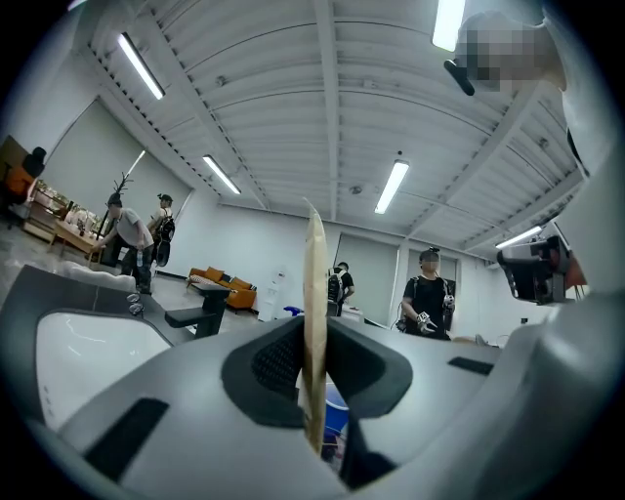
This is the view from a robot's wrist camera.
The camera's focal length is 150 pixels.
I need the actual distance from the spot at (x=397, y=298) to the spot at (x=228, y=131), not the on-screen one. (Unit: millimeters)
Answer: 4820 millimeters.
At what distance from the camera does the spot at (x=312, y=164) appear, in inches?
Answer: 90.5 inches.
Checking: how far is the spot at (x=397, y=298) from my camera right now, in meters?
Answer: 3.129 meters.
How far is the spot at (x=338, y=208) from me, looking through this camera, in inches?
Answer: 134.7 inches.
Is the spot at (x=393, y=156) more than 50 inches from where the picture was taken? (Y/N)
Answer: Y.
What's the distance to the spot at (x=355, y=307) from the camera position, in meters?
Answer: 3.255 meters.
